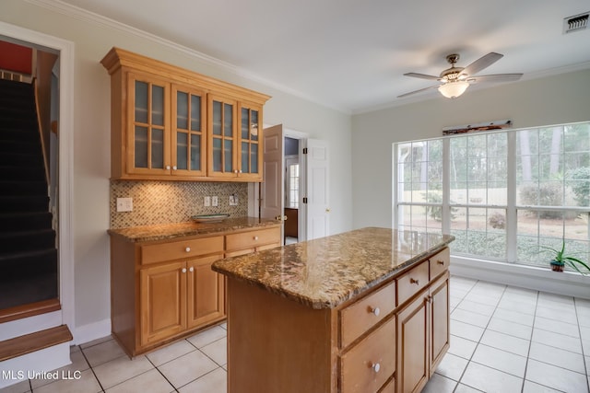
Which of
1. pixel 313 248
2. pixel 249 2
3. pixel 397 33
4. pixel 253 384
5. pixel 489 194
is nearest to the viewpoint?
pixel 253 384

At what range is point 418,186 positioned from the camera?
471 cm

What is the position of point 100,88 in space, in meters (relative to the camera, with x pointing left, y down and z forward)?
(1.67, -0.93, 2.41)

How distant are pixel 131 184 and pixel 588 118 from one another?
5093 millimetres

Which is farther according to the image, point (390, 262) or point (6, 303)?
point (6, 303)

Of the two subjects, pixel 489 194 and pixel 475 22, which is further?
pixel 489 194

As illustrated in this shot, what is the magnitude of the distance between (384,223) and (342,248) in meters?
3.47

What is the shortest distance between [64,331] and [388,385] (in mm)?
2312

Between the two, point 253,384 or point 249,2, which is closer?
point 253,384

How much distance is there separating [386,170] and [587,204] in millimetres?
2526

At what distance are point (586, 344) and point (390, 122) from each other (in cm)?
365

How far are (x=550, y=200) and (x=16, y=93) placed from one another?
26.1 ft

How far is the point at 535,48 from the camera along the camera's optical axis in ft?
9.66

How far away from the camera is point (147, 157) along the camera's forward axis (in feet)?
7.80

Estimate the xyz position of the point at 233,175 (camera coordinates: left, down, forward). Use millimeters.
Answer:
(653, -226, 2980)

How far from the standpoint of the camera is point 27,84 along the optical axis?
462cm

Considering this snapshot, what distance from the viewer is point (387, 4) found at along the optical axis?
2.22 metres

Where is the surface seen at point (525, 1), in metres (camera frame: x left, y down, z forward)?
(-1.79, -1.51, 2.16)

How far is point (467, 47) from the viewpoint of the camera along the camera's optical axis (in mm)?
2908

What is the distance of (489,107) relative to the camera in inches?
154

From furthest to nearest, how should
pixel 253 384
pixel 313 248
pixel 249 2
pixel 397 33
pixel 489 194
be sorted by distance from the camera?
1. pixel 489 194
2. pixel 397 33
3. pixel 249 2
4. pixel 313 248
5. pixel 253 384

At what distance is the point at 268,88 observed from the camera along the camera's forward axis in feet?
12.6

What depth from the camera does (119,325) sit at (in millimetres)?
2336
